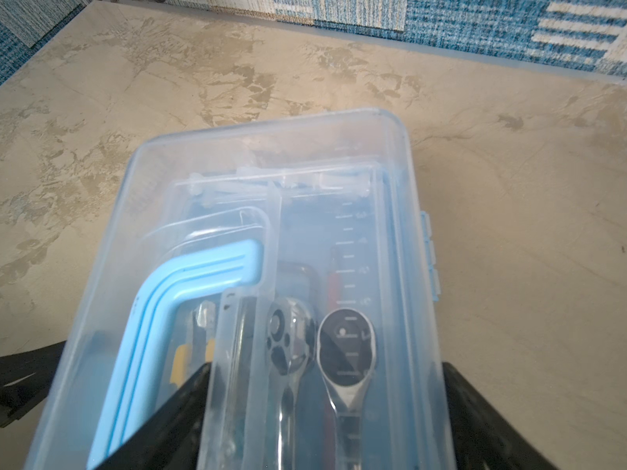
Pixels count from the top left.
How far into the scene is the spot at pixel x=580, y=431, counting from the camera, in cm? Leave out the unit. 15.6
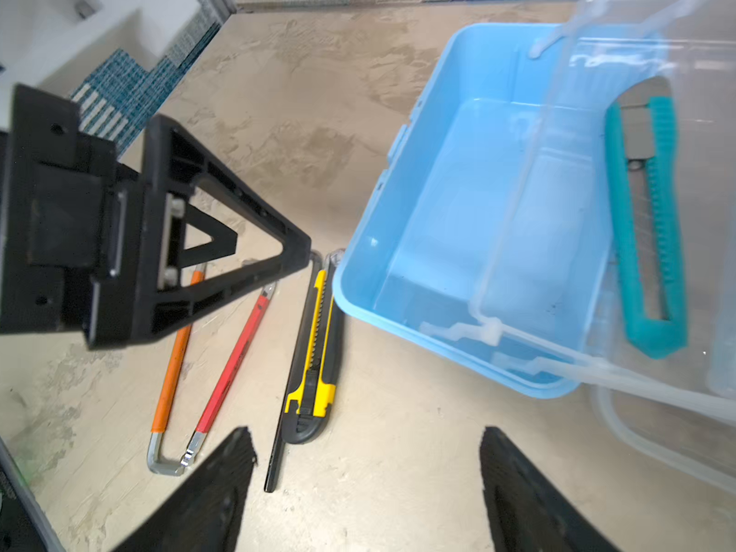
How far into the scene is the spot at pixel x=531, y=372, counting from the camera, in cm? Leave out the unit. 16.9
